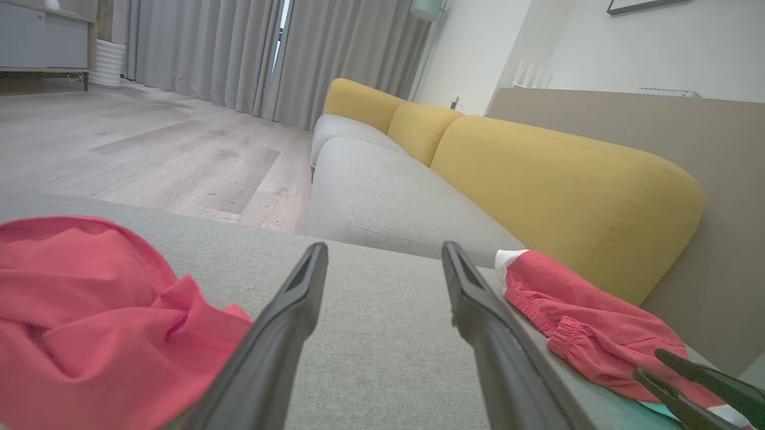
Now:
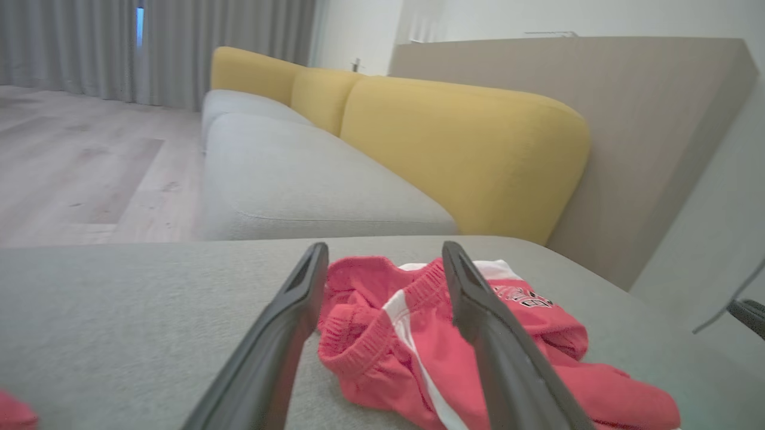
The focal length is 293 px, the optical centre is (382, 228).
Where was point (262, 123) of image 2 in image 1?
[366, 149]
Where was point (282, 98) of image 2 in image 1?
[382, 126]
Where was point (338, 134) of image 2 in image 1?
[429, 165]
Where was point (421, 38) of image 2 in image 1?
[524, 83]
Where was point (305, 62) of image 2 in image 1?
[406, 95]
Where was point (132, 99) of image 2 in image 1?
[259, 114]
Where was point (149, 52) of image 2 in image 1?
[279, 77]
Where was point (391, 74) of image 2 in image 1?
[488, 114]
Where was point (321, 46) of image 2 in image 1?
[424, 82]
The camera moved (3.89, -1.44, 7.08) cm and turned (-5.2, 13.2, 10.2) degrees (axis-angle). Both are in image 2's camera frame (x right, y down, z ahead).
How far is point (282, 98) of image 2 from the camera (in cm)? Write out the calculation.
Same point in image 1: (382, 126)
Lens distortion: small
Without the rotation = (382, 126) rotated by (5.2, -13.2, -10.2) degrees = (290, 99)
Parallax in x = 290 - 282 = 8 px, too small to triangulate
Depth ≈ 240.2 cm
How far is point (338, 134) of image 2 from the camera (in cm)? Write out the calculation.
Same point in image 1: (429, 165)
Lens distortion: small
Without the rotation = (429, 165) rotated by (5.2, -13.2, -10.2) degrees = (347, 136)
Parallax in x = 347 - 338 = 9 px, too small to triangulate
Depth ≈ 160.5 cm
